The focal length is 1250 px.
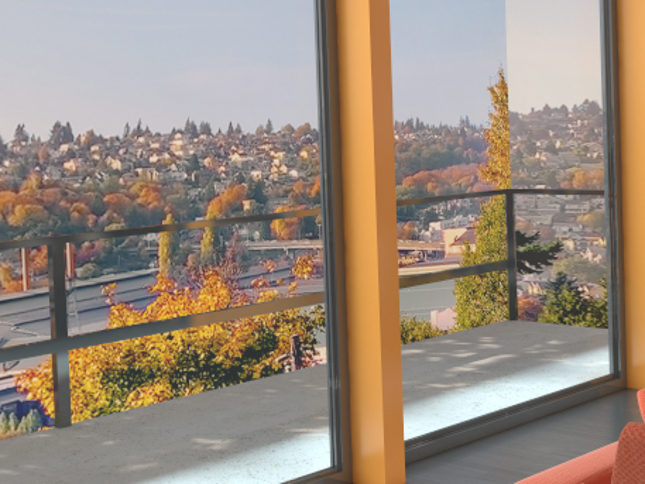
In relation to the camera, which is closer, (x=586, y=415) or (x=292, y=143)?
(x=292, y=143)

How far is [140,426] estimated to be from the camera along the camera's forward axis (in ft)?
13.4

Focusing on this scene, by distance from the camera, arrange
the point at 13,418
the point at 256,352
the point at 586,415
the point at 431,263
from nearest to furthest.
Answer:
the point at 13,418
the point at 256,352
the point at 431,263
the point at 586,415

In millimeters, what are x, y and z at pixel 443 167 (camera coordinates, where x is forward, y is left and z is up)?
(5104, -498, 307)

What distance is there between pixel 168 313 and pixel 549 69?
7.74 feet

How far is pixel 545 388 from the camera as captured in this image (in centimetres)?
567

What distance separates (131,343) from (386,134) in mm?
1210

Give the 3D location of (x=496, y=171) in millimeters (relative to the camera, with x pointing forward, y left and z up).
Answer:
(5353, -749, 304)

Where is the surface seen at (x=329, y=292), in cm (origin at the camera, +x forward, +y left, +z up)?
(465, -3, -19)

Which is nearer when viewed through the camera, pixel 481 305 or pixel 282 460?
pixel 282 460

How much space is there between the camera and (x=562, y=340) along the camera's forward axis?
5.76 m

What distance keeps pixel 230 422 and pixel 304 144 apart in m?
1.02

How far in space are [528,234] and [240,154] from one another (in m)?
1.73

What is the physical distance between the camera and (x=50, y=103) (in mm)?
3787

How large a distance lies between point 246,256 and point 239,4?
0.87 metres

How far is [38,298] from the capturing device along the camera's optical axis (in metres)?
3.79

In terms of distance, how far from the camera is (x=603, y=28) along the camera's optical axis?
591 centimetres

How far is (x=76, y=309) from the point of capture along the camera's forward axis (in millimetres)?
3889

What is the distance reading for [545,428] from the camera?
5.41 m

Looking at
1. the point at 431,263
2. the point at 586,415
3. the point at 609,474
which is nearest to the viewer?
the point at 609,474

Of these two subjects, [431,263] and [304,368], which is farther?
[431,263]

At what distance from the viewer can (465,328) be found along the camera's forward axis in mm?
5239

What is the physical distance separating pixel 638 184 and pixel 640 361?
0.87 metres
